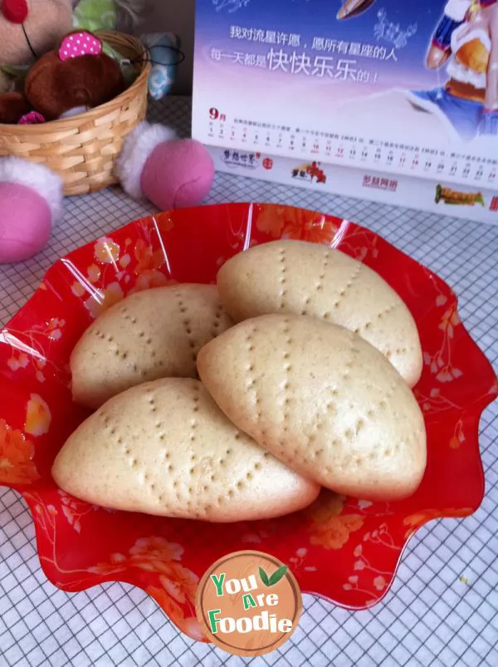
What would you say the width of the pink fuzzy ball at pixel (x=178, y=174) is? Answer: ~2.0 in
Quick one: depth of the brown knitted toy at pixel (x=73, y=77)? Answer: ~22.2 in
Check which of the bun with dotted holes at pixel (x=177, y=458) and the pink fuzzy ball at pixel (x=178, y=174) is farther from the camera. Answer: the pink fuzzy ball
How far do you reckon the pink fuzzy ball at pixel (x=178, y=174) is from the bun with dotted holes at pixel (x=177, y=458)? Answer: ~9.0 in
